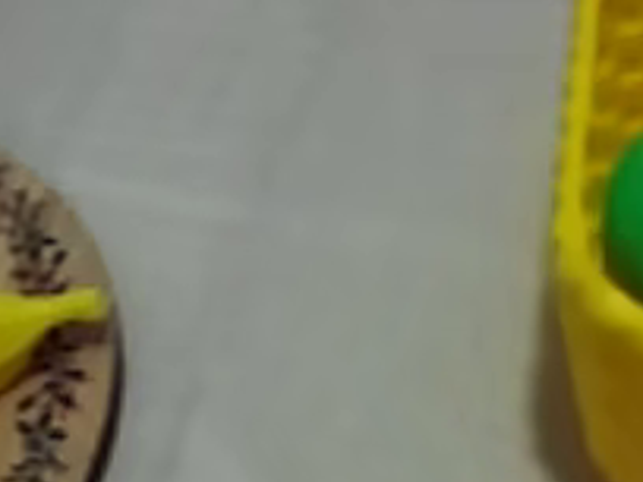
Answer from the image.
What depth would a depth sensor at the camera report for pixel [641, 105]? [inches] Answer: 17.5 inches.
Next, the distance between pixel [282, 108] and pixel [641, 105]. [inches] Answer: 6.0 inches.
From the camera, how far is pixel [181, 234]? [inches] Answer: 18.1 inches.
How much farther from the camera is pixel [282, 108] than pixel [39, 322]? [inches] Answer: 4.8 inches.
